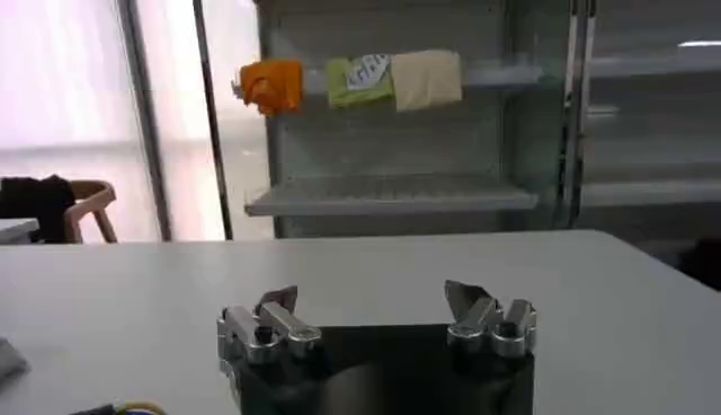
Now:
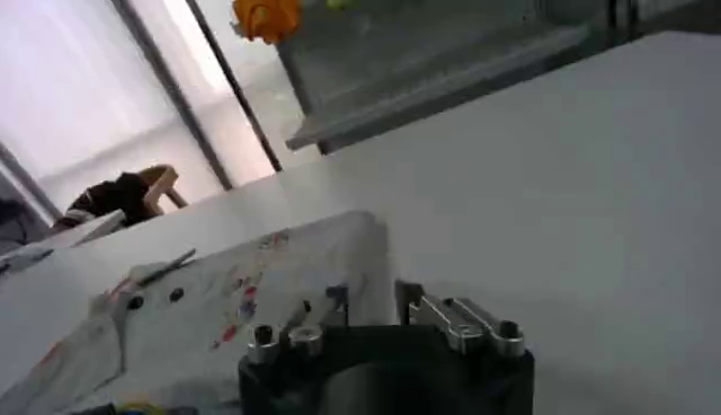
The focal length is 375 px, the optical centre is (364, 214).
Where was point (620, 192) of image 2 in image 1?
[568, 383]
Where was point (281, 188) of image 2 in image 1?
[230, 260]
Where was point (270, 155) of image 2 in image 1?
[225, 213]
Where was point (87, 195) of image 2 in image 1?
[0, 185]
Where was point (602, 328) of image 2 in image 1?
out of view
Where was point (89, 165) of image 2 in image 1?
[17, 155]
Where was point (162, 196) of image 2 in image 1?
[88, 215]
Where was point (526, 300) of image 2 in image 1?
out of view
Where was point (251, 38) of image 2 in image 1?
[247, 103]
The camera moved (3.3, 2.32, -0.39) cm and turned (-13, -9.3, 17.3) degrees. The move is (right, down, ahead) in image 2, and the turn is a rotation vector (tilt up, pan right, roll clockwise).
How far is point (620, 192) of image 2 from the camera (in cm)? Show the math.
Same point in image 1: (568, 383)
Lens distortion: small
Corrected for the turn = (568, 383) rotated by (13, 9.3, -17.3) degrees = (672, 224)
Disparity in x = 672 - 620 = 52 px
Pixels from centre = 672 - 364 = 308 px
Depth = (focal length * move right - pixels from centre * move ahead) / disparity = (375 * 3.3 - 308 * (-0.39)) / 52 = (1237.5 - (-120.12)) / 52 = 1357.62 / 52 = 26.1 cm
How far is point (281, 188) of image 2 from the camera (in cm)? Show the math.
Same point in image 1: (230, 260)
Lens distortion: small
Corrected for the turn = (230, 260) rotated by (13, 9.3, -17.3) degrees = (302, 203)
Disparity in x = 302 - 281 = 21 px
Pixels from centre = 302 - 364 = -62 px
Depth = (focal length * move right - pixels from centre * move ahead) / disparity = (375 * 3.3 - (-62) * (-0.39)) / 21 = (1237.5 - 24.18) / 21 = 1213.32 / 21 = 57.8 cm
